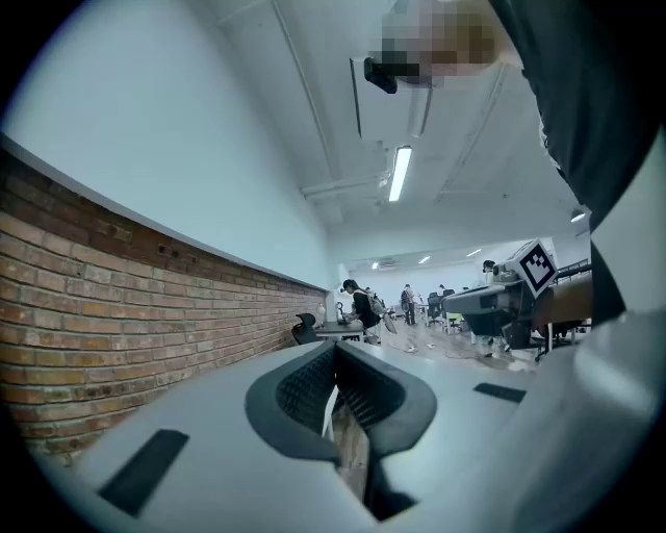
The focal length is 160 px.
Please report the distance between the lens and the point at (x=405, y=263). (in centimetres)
504.3 centimetres
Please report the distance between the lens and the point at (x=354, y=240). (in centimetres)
363.8 centimetres
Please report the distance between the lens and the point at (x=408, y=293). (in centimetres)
490.5 centimetres
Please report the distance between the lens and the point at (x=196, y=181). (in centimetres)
56.4 centimetres
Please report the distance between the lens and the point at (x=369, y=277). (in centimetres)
531.5 centimetres
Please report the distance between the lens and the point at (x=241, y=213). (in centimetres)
91.8 centimetres
